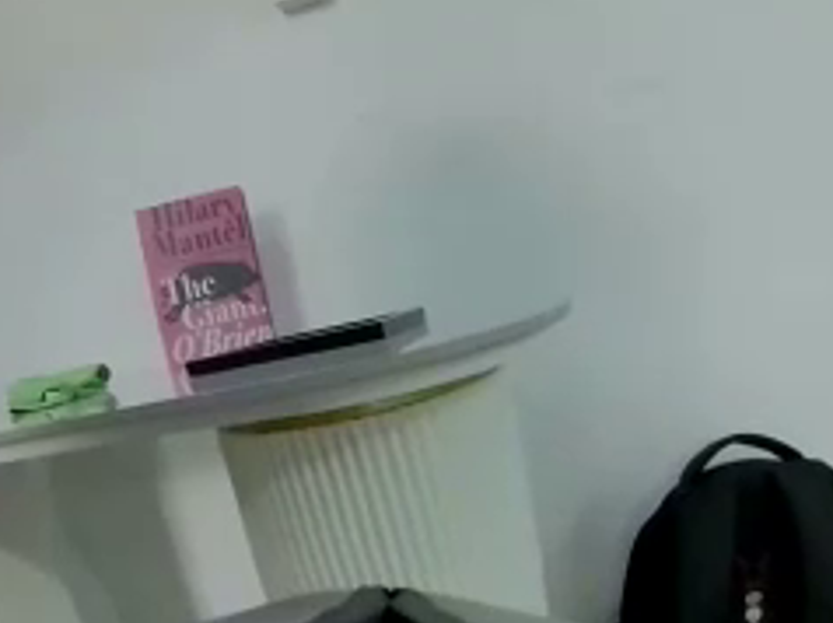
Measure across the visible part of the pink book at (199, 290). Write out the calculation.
True size ≈ 16.3 cm
Endpoints: (152, 303), (261, 275)
Apparent size = √((261 - 152)² + (303 - 275)²) = 113 px
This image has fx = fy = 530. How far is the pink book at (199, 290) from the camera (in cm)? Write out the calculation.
Depth = focal length × true size / apparent size = 530 × 16.3 / 113 = 76.5 cm
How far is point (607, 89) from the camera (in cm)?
71.3
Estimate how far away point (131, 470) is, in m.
0.932
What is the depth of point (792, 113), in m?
0.660
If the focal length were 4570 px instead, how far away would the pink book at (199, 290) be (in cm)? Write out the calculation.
Depth = focal length × true size / apparent size = 4570 × 16.3 / 113 = 659.2 cm
